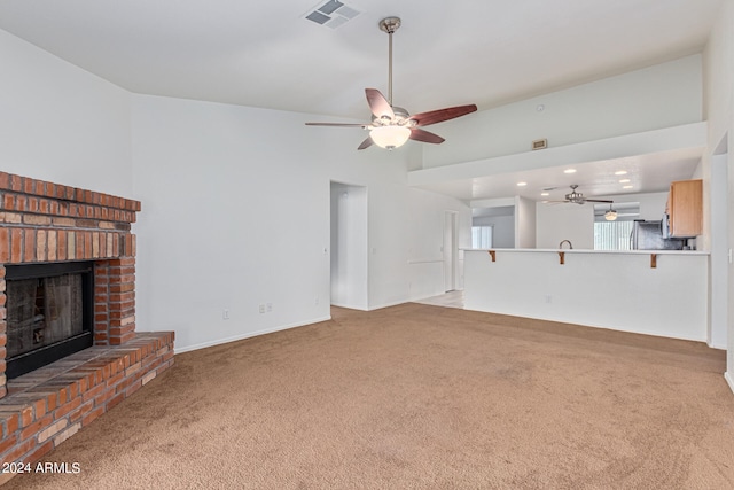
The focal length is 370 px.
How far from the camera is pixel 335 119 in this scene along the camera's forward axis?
534cm

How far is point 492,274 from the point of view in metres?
6.20

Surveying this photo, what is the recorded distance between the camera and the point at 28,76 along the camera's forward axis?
2811mm

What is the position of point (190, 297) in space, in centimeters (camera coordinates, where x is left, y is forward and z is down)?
(190, 404, 57)

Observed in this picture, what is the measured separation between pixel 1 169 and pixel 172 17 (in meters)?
1.59

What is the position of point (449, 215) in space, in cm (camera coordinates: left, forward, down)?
(-184, 840, -67)

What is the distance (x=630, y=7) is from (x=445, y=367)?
3396 mm

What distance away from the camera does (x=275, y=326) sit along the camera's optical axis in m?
4.80

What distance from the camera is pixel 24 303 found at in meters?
2.40

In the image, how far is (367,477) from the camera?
5.88ft

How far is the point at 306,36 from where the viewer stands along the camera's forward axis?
3.04m

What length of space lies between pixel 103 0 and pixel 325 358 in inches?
126

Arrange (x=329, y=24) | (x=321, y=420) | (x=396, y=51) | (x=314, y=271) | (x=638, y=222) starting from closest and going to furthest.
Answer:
(x=321, y=420), (x=329, y=24), (x=396, y=51), (x=314, y=271), (x=638, y=222)

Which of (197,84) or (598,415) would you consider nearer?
(598,415)

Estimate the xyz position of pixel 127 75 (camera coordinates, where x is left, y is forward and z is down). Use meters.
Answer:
(2.16, 3.38, -1.53)

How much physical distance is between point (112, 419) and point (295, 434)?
120 cm

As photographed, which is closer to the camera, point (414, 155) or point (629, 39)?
point (629, 39)

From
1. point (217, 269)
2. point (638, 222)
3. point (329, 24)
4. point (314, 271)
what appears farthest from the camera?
point (638, 222)

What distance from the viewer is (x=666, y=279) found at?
4672 mm

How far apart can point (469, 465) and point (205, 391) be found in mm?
1977

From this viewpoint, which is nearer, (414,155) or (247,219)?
(247,219)

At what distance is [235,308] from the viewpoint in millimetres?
4391

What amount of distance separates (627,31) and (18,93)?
16.8 ft
